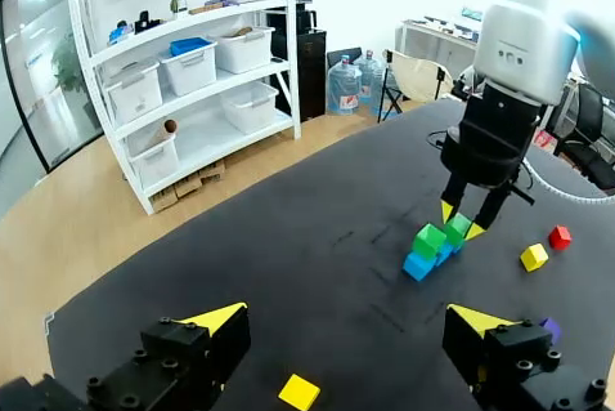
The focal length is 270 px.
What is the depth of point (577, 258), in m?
0.365
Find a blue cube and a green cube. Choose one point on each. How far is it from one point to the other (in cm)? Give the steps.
Blue cube: pixel (417, 267), depth: about 33.2 cm
Green cube: pixel (429, 241), depth: about 31.6 cm
Gap across the image: about 3.6 cm
Depth gap = 33.2 - 31.6 = 1.6 cm
Distance = sqrt(gap across the image^2 + depth gap^2) = sqrt(3.6^2 + 1.6^2) = 3.9 cm
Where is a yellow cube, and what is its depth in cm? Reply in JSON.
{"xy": [300, 393], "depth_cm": 21.7}
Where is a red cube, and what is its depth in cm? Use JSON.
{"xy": [560, 236], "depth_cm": 36.4}
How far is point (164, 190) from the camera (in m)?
1.370
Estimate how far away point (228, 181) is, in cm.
152.2
